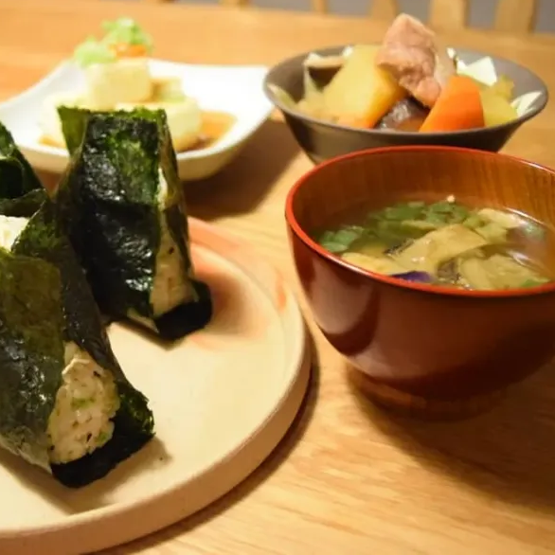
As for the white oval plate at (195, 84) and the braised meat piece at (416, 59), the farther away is the white oval plate.
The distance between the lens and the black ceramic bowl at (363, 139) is 57.7 cm.
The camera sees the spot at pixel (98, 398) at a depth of 47.5 cm.
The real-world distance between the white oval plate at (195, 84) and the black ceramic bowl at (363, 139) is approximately 19.8 cm.
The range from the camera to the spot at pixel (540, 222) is 50.9 cm.
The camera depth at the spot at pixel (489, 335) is 44.8 cm.
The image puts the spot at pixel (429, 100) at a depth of 59.4 cm.
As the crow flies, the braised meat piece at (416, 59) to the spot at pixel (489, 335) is 18.9 cm.
